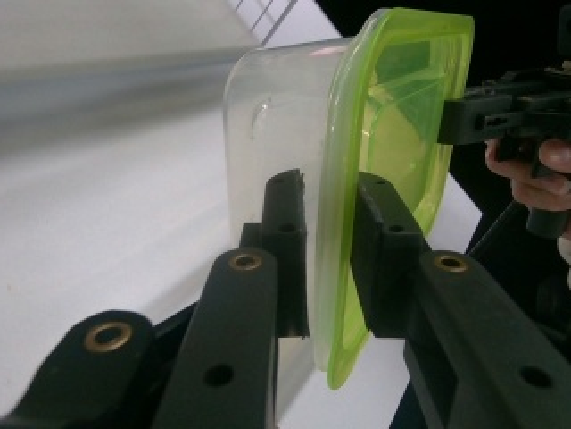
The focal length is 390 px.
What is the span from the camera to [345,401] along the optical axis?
245 millimetres

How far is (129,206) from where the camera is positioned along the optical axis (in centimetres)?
22.5

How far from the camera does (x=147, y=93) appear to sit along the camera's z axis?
27.4 cm

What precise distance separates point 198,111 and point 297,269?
0.792 ft

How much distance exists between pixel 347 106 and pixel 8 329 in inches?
6.52

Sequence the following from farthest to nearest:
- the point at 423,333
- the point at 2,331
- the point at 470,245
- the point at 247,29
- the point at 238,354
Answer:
the point at 470,245 → the point at 247,29 → the point at 2,331 → the point at 423,333 → the point at 238,354

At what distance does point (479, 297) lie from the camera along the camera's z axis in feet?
0.206

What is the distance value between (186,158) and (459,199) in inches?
14.67

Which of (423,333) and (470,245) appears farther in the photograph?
(470,245)

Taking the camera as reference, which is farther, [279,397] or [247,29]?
[247,29]

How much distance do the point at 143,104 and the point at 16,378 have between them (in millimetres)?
178

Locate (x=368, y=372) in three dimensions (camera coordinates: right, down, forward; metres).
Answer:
(0.058, 0.110, 0.268)

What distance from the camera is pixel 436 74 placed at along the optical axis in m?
0.185

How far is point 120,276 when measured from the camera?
0.664 ft

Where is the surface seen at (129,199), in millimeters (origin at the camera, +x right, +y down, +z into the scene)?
(-90, -9, 227)

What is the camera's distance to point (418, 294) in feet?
0.238

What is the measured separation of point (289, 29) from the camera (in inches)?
17.60
